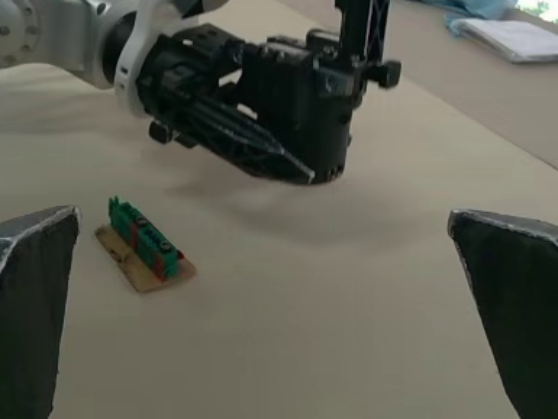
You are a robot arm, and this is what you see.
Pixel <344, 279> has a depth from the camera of 28.0 cm.
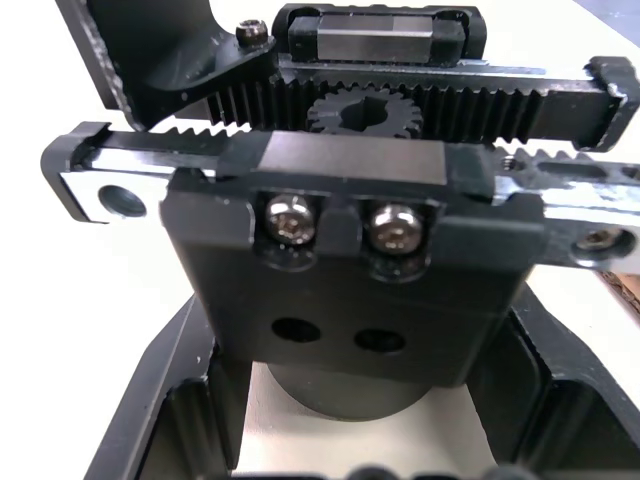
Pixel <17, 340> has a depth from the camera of 9.7 cm.
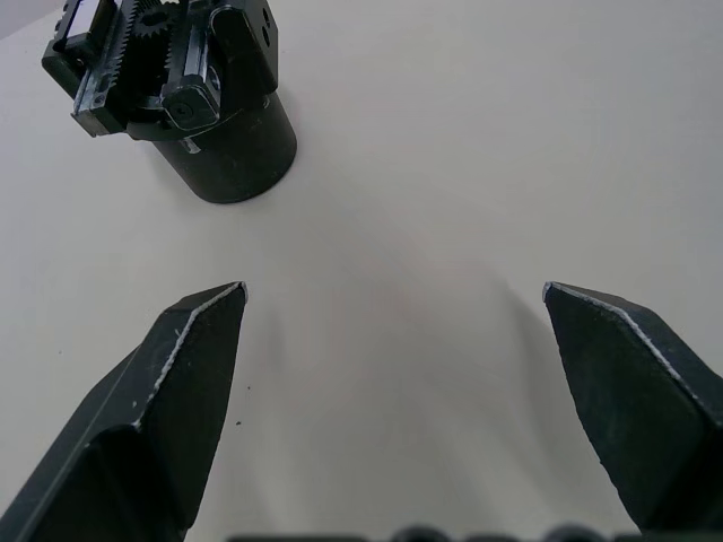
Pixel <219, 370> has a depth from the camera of 8.3 cm.
